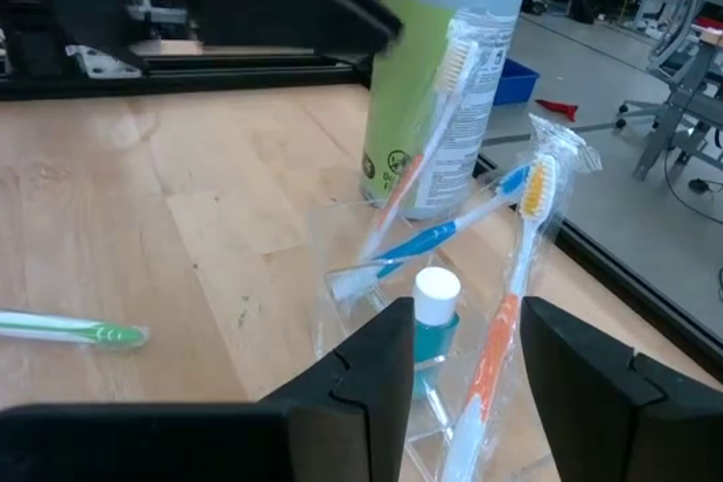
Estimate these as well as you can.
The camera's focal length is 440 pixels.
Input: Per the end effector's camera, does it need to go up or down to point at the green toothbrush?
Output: Down.
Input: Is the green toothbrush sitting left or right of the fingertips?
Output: Left.
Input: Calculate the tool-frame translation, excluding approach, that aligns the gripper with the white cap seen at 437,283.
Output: Left 0.005 m, then down 0.041 m.
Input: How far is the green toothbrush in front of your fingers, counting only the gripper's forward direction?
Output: 0.119 m.
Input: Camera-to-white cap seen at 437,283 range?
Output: 0.216 m.
